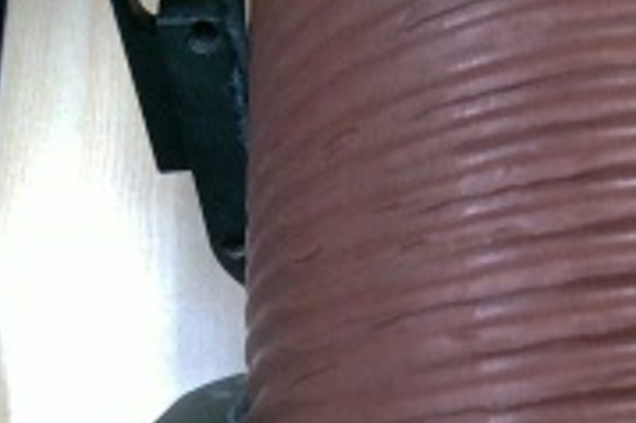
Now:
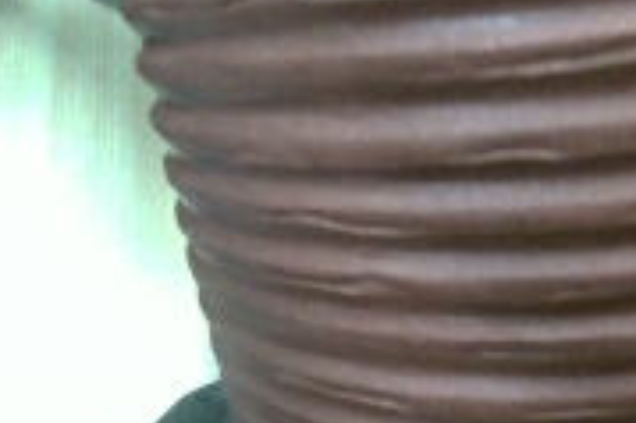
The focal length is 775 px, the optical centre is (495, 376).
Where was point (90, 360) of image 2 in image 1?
[129, 284]
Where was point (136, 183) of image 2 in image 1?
hidden
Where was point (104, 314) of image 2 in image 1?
[145, 234]
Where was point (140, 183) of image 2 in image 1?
hidden
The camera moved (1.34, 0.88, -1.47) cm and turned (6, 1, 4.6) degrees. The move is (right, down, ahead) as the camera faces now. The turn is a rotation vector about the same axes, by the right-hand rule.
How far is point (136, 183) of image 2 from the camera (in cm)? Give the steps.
In image 1: hidden, so can't triangulate
Depth ≈ 24.3 cm
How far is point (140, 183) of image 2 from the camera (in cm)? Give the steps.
In image 1: hidden, so can't triangulate
Depth ≈ 24.3 cm
